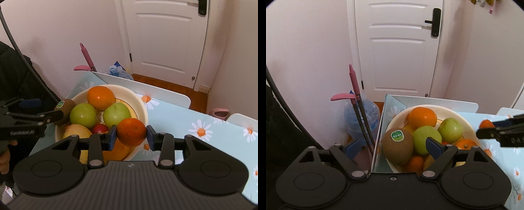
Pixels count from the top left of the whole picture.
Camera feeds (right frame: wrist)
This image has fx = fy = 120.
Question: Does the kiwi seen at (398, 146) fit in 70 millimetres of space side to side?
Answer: Yep.

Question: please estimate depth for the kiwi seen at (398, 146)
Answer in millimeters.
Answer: About 168 millimetres.

